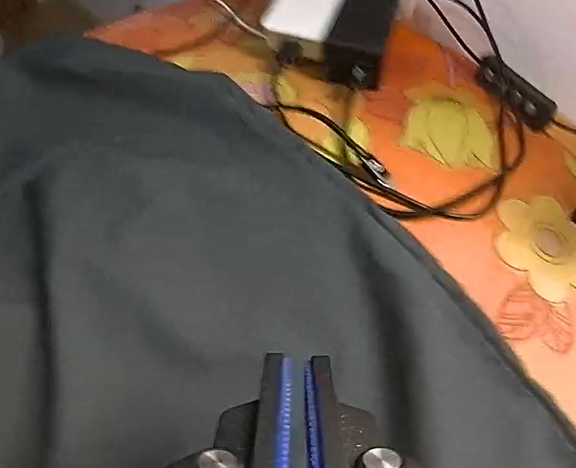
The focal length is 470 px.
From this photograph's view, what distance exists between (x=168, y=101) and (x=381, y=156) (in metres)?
0.133

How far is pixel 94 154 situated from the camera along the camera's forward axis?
25.1 cm

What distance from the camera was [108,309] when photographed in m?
0.183

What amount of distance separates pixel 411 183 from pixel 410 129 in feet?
0.155

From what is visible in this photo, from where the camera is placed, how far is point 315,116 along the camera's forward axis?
0.819 ft

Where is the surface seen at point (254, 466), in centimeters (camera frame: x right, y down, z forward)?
(-0.6, 4.2, 7.7)

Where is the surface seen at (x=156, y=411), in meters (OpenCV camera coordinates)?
(-0.049, 0.065, 0.161)

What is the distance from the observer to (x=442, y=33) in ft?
1.098

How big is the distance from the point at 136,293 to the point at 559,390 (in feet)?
0.609

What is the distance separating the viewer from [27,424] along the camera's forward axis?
149 mm

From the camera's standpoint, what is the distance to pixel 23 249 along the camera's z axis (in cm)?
21.2

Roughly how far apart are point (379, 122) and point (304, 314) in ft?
0.461

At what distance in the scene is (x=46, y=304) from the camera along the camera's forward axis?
0.181m

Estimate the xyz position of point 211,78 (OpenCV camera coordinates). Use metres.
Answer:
(-0.048, -0.100, 0.286)

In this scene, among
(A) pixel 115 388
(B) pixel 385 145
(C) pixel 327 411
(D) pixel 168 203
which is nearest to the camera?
(C) pixel 327 411

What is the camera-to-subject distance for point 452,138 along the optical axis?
26.7cm

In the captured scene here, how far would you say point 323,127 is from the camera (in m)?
0.270

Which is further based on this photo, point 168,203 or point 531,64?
point 531,64

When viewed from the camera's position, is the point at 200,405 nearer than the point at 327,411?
No

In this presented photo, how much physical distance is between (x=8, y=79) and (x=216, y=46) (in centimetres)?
16.8

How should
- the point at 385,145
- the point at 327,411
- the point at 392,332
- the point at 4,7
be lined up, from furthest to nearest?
the point at 4,7, the point at 385,145, the point at 392,332, the point at 327,411

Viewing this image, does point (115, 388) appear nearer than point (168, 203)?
Yes

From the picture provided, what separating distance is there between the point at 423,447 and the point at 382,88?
0.747ft
